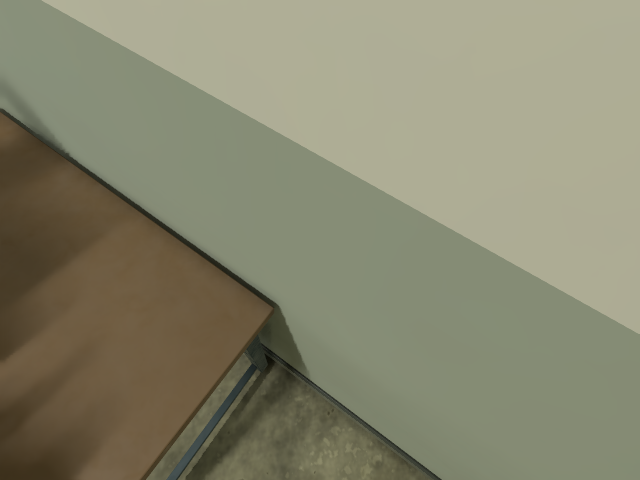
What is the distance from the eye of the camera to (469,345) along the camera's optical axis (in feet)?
0.765

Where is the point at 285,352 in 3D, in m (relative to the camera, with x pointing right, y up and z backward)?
(-0.113, -0.370, -0.896)

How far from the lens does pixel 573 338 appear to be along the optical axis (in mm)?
163

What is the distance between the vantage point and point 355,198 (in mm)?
183

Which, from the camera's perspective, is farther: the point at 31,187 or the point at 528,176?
the point at 31,187

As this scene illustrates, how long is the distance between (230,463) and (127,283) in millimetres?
870

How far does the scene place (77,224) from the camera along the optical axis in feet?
1.729

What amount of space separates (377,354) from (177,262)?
390mm

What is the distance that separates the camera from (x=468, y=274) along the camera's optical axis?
0.572 ft

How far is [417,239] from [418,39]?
11.0 cm

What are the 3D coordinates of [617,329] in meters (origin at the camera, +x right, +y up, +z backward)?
(0.155, -0.047, -0.142)

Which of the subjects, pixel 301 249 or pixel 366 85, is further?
pixel 301 249

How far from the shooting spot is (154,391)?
1.333 ft

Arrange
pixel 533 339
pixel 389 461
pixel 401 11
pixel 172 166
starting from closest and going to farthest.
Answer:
pixel 401 11 → pixel 533 339 → pixel 172 166 → pixel 389 461

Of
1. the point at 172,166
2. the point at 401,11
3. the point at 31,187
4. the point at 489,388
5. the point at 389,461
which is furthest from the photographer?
the point at 389,461

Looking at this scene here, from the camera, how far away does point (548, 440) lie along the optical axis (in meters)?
0.276

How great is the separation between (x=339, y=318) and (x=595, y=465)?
28.0 cm

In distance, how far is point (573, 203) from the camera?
0.112 metres

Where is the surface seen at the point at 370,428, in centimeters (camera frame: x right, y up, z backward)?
(18.4, -68.6, -99.2)

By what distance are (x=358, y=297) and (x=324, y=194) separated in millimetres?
136

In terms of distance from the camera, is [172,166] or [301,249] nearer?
[301,249]

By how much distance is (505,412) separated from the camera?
286 mm

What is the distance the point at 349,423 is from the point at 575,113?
1.248 m
